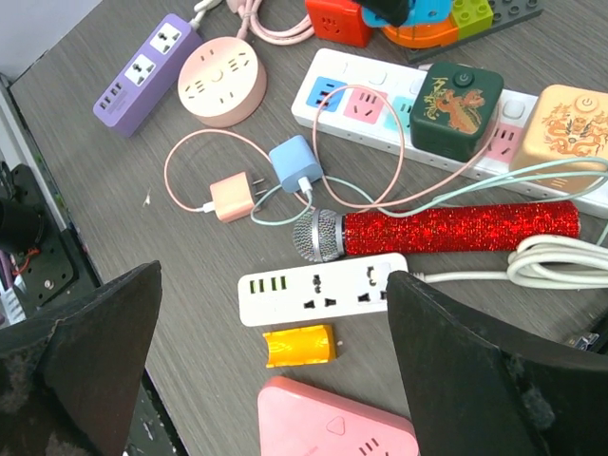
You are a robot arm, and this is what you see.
- If the photo were cut vertically halfway between the dark green cube adapter and the red cube socket, would the dark green cube adapter be on the left or right piece?
= right
- If the white power strip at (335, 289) were stacked directly on top of the dark green cube adapter, which way would the white power strip have to shift sideways in the image: left or right?
= right
- Trimming the image from the top edge downward, which of the dark green cube adapter or the red cube socket stays visible longer?
= the dark green cube adapter
